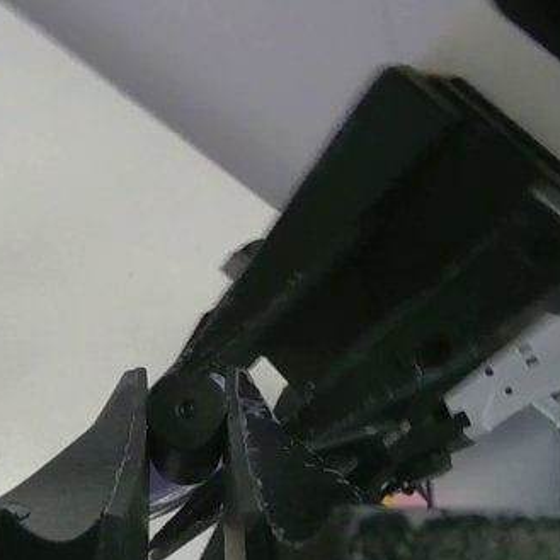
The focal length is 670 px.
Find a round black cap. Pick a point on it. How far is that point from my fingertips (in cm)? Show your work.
Where the fingertips would meet: pixel (189, 383), depth ≈ 14.9 cm
Round black cap: pixel (188, 429), depth ≈ 12.3 cm
Forward = object depth - fingertip depth = 12.3 - 14.9 = -2.6 cm
Right of the fingertips ≈ 0.0 cm
Down from the fingertips ≈ 0.5 cm
Distance = sqrt(forward^2 + right^2 + down^2) = sqrt((-2.6)^2 + 0.0^2 + 0.5^2) = 2.6 cm
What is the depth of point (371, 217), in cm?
15.7
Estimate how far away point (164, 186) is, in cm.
71.6
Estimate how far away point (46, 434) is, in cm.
51.1
